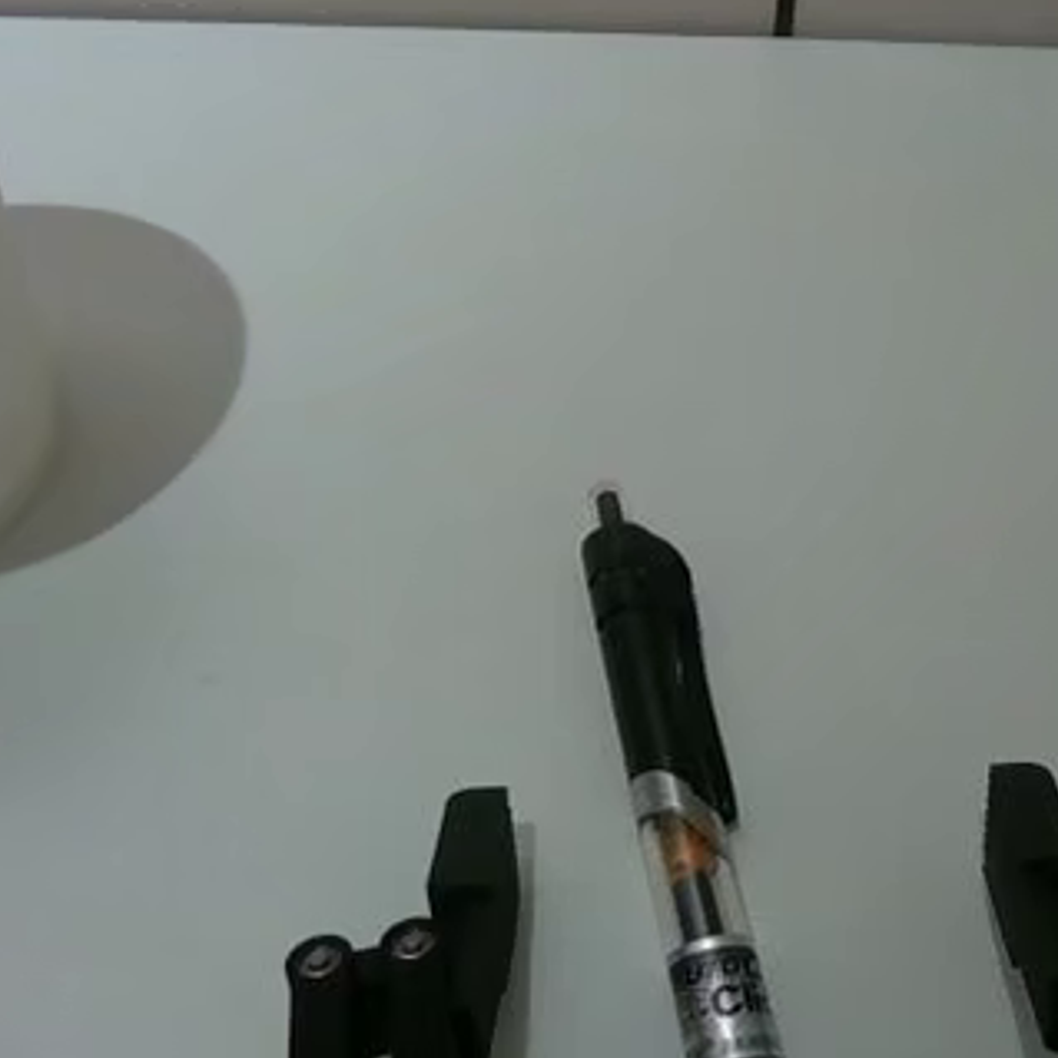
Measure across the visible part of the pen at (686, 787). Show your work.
True span ≈ 1.4 cm
Opposite edges: (633, 798), (727, 779)
Span in the image = √((727 − 633)² + (798 − 779)²) = 96 px
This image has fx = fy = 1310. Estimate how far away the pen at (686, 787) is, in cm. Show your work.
Distance from the camera = focal length × true span ÷ span in the image = 1310 × 1.4 ÷ 96 = 19.1 cm
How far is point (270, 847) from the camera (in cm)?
18.6
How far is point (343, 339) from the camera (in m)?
0.247
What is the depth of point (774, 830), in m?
0.190
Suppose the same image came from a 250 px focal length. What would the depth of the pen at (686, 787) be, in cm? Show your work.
Distance from the camera = focal length × true span ÷ span in the image = 250 × 1.4 ÷ 96 = 3.6 cm
